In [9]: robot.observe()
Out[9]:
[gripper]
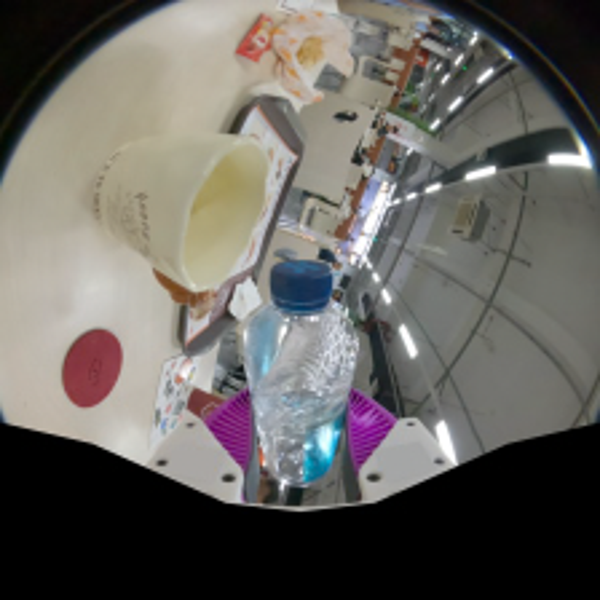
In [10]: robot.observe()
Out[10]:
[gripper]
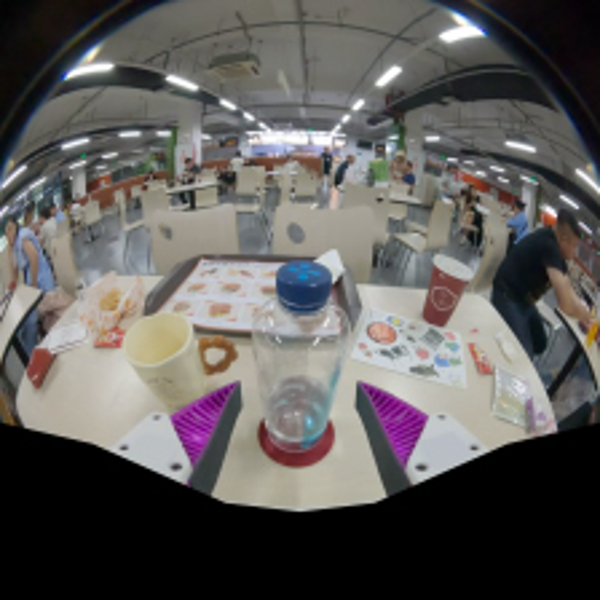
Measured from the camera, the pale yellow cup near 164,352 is 0.3 m away.
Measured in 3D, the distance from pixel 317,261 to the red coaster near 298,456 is 0.4 m.
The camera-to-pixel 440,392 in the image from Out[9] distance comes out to 3.2 m.
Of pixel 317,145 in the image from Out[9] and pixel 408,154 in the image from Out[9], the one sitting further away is pixel 408,154 in the image from Out[9].
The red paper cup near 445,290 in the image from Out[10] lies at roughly 0.4 m from the camera.
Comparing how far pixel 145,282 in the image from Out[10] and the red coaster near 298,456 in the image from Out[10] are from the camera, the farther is pixel 145,282 in the image from Out[10].
